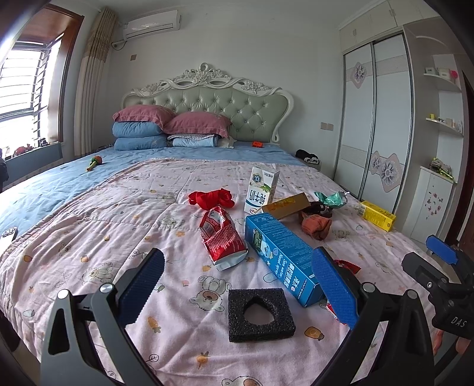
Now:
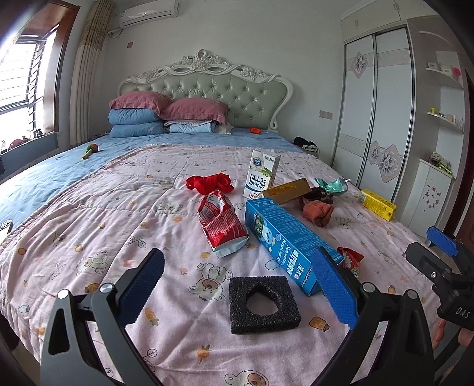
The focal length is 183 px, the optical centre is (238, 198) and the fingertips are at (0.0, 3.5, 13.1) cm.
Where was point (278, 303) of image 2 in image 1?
[275, 313]
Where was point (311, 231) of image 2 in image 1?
[307, 245]
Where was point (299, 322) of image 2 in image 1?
[294, 332]
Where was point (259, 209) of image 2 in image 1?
[257, 224]
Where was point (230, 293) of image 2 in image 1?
[229, 304]
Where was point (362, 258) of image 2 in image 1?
[359, 269]
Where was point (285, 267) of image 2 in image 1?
[282, 280]
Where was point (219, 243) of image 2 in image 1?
[219, 257]
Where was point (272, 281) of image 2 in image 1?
[269, 293]
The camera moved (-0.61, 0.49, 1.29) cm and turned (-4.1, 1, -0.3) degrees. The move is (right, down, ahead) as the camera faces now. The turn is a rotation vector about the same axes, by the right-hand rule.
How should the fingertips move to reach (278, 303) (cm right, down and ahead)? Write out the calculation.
Match in image 1: (275, 313)
Lens distortion: too large to triangulate
Depth ≈ 16.7 cm
Right of the camera ≈ 4.3 cm
Down from the camera ≈ 11.0 cm
From the fingertips = (right, down, depth) - fingertips = (4.3, 11.0, 16.7) - (0.0, 3.5, 13.1) = (4.3, 7.5, 3.6) cm
Between the fingers? no
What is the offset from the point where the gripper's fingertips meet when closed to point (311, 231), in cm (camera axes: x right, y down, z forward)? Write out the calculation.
Match in image 1: (307, 245)
Lens distortion: small
With the camera's turn undone = (307, 245) rotated by (4.1, -1, 0.3) degrees = (302, 231)
Shift in x = 302 - 311 = -9 px, too small to triangulate
Depth ≈ 23.0 cm
Right of the camera ≈ 9.9 cm
Down from the camera ≈ 4.4 cm
From the fingertips = (right, down, depth) - fingertips = (9.9, 4.4, 23.0) - (0.0, 3.5, 13.1) = (9.9, 0.9, 9.9) cm
Between the fingers? no
